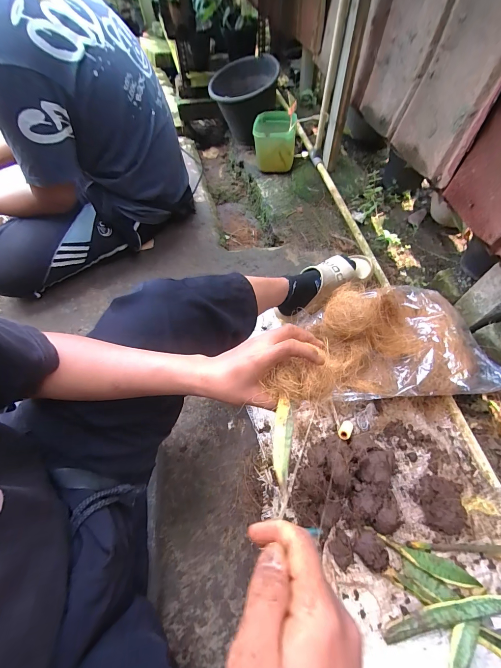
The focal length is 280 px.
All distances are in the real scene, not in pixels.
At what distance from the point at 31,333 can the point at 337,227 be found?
94.3 cm

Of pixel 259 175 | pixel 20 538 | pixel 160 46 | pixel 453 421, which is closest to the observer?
pixel 20 538

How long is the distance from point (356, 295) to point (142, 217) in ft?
2.205

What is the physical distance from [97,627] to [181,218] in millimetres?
952

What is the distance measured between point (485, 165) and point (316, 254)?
449 millimetres

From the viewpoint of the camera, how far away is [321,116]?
1024mm

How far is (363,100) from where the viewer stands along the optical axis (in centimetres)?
86.6

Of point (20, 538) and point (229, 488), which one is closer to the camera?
point (20, 538)

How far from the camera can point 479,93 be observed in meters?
0.544

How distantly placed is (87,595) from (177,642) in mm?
323

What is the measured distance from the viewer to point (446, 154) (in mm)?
631

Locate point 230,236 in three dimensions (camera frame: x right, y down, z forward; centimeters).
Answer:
(-8.4, -41.3, 120.5)

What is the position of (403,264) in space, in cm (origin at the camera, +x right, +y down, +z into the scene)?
(49.2, -22.6, 91.9)

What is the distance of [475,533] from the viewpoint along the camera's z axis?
55.5 centimetres

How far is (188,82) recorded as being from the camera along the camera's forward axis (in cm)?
123.4

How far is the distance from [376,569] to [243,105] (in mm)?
1474

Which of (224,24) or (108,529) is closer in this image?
(108,529)

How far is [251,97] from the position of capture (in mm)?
1078

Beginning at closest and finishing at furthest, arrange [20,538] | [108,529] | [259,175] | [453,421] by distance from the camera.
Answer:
[20,538]
[108,529]
[453,421]
[259,175]

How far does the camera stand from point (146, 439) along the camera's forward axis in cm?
42.6

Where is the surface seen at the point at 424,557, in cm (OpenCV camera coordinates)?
(32.5, 41.7, 53.2)

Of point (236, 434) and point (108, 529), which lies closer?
point (108, 529)

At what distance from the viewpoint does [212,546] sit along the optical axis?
1.835 feet
